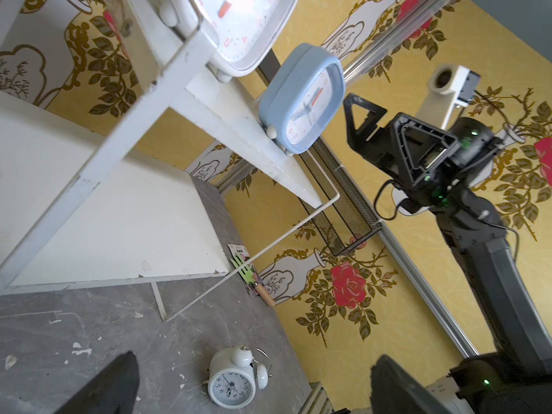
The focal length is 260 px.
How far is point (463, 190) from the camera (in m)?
0.333
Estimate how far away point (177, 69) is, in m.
0.101
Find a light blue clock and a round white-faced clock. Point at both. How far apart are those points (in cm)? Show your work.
Light blue clock: at (304, 93), depth ≈ 23.9 cm
Round white-faced clock: at (238, 375), depth ≈ 43.2 cm
Offset in the image plane ≈ 35.9 cm
Depth offset = 43.2 - 23.9 = 19.3 cm
Distance = √(offset in the image plane² + depth offset²) = √(35.9² + 19.3²) = 40.8 cm
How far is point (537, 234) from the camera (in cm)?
63.1
